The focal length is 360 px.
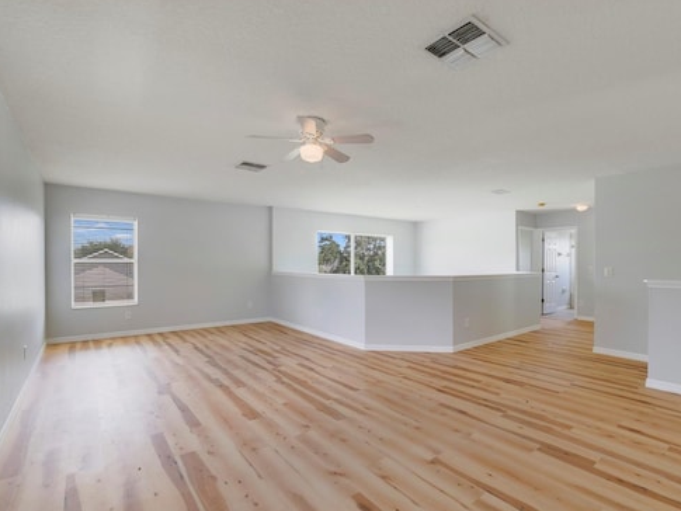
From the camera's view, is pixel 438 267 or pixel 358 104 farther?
pixel 438 267

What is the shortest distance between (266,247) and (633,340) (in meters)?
6.58

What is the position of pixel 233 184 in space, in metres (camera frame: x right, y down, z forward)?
(-1.59, -1.07, 5.68)

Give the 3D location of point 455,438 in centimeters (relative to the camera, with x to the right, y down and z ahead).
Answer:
(84, 132, 246)

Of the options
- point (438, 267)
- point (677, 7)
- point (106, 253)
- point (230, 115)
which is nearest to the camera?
point (677, 7)

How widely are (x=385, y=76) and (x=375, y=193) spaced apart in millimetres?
3852

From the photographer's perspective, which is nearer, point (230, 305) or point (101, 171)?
point (101, 171)

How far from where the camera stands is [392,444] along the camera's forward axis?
2.42 meters

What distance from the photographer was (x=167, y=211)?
22.4 ft

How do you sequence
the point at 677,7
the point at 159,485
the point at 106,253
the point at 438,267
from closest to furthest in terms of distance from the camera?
the point at 677,7
the point at 159,485
the point at 106,253
the point at 438,267

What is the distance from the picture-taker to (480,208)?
7670mm

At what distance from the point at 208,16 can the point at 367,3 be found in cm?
80

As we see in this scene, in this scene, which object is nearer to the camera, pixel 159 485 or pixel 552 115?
pixel 159 485

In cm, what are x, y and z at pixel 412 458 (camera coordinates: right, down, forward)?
(47, 132, 223)

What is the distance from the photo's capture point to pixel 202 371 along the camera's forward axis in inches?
167

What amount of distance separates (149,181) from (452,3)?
5.12 m

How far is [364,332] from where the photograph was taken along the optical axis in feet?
16.9

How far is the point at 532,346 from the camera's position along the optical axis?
517 cm

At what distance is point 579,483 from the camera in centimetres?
188

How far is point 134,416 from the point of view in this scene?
119 inches

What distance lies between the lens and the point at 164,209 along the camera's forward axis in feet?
22.3

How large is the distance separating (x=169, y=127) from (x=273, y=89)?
4.37ft

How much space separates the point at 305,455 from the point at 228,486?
1.65 ft
